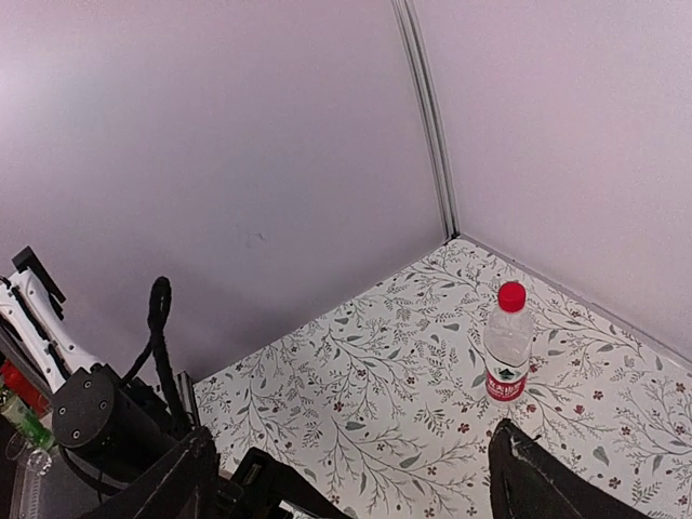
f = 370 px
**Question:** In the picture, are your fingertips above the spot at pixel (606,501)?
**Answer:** Yes.

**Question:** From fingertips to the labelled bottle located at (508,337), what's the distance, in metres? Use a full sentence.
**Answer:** The labelled bottle located at (508,337) sits 0.356 m from the gripper's fingertips.

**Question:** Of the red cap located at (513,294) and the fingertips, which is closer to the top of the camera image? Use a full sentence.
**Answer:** The red cap located at (513,294) is closer to the top edge than the fingertips.

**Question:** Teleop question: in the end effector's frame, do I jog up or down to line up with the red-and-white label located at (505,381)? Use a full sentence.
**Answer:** For pointing at the red-and-white label located at (505,381), the required vertical shift in the gripper's own frame is down.

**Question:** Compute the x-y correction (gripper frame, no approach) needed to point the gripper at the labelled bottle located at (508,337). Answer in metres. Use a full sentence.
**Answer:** The in-plane displacement from the gripper axis to the labelled bottle located at (508,337) amounts to 0.187 m to the right and 0.165 m down.

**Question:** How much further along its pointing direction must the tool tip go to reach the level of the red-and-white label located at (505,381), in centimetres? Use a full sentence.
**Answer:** The forward distance from the fingertips along the gripper's axis to the red-and-white label located at (505,381) is 25.6 cm.

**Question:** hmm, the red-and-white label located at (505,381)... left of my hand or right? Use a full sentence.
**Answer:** Relative to the end effector, the red-and-white label located at (505,381) falls on the right.

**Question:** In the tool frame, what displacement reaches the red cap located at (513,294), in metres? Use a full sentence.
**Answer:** Using the gripper's own axes, the move from the fingertips to the red cap located at (513,294) is 0.177 m to the right, 0.105 m down and 0.253 m forward.

